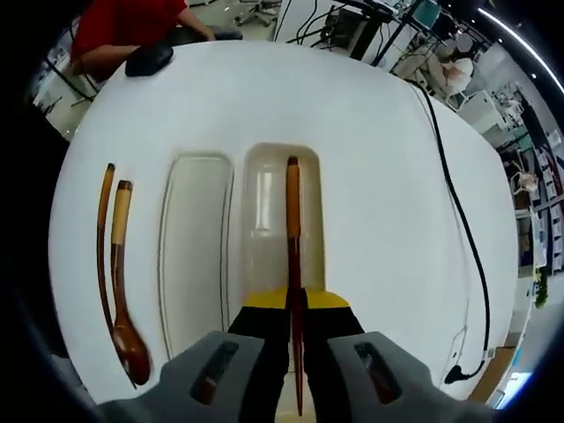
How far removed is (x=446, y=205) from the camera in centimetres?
18.1

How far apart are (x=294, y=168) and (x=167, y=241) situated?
0.366 ft

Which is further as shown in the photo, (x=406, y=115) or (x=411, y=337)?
(x=406, y=115)

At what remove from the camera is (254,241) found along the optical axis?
12.8 centimetres

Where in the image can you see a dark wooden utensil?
(292,231)

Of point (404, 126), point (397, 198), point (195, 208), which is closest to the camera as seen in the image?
point (195, 208)

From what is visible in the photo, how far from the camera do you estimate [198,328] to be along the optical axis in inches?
4.05

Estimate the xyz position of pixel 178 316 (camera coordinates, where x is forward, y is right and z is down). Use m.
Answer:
(0.102, -0.084, 0.081)

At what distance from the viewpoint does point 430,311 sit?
0.458 ft

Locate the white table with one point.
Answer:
(370, 132)

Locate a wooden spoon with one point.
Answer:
(121, 282)

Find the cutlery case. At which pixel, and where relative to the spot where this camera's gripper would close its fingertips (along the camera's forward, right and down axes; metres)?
[264,220], offset (0.004, -0.030, -0.046)

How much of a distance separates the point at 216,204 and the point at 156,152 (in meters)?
0.082

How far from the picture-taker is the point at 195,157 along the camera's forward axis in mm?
137

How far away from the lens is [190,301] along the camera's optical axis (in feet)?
0.353

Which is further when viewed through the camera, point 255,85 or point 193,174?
point 255,85

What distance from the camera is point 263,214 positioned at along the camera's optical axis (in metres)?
0.133

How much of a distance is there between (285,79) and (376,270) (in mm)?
222

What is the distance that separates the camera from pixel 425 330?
0.132 metres

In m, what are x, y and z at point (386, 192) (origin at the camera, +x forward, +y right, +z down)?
(0.164, 0.092, -0.014)

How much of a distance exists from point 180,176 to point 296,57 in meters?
0.223
